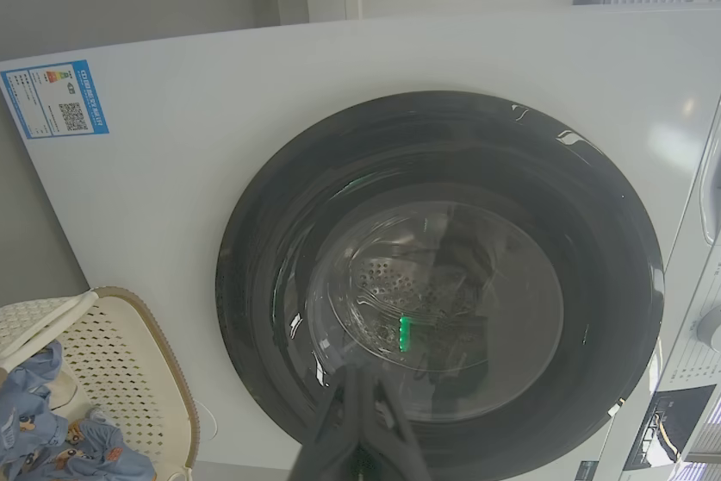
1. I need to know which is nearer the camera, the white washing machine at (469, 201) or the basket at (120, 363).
the white washing machine
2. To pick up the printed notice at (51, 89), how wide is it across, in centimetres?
6.5 centimetres
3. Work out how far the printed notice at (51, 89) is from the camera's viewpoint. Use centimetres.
40.0 centimetres
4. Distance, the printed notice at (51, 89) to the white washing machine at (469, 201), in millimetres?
414 millimetres
